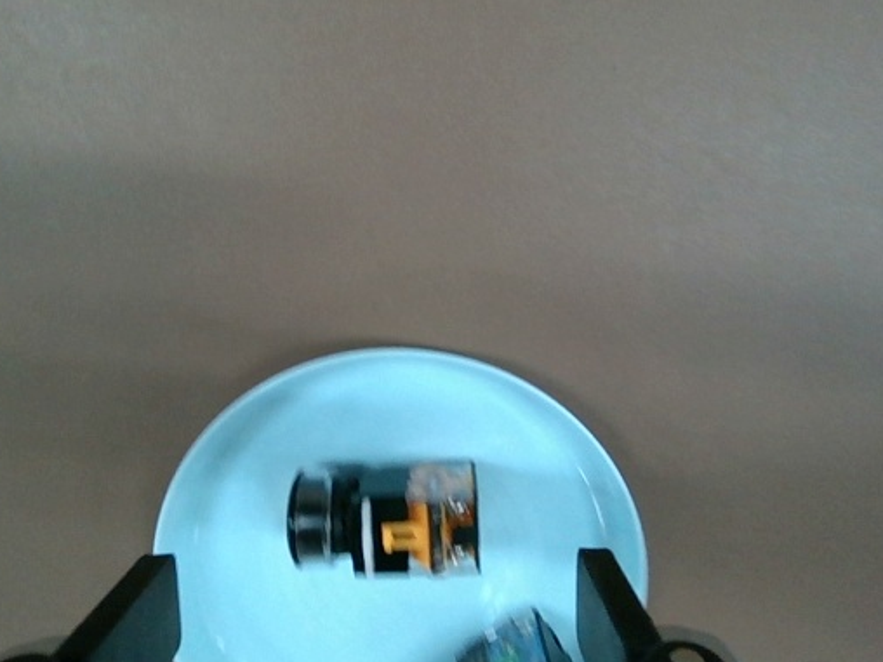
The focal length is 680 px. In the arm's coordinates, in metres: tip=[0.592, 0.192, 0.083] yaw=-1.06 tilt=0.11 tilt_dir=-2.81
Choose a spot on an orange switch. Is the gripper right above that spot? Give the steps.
Orange switch: at (386, 520)
Spot straight below the gripper: (401, 427)
Gap right in the picture ≈ -0.004 m
Gap up in the picture ≈ -0.021 m
Picture right, in the arm's axes = (cos(yaw), sin(yaw)) = (cos(-1.06), sin(-1.06)) = (0.489, -0.872)
Picture up, in the arm's axes = (-sin(yaw), cos(yaw)) = (0.872, 0.489)
Move = gap right · picture right + gap up · picture up = -0.004 · (0.489, -0.872) + (-0.021) · (0.872, 0.489) = (-0.020, -0.007) m
New position = tip + move = (0.592, 0.192) + (-0.020, -0.007) = (0.572, 0.185) m
Length of the move = √((-0.020)² + (-0.007)²) = 0.021 m
Lined up (within 0.02 m)? 0.021 ≥ 0.02, so no
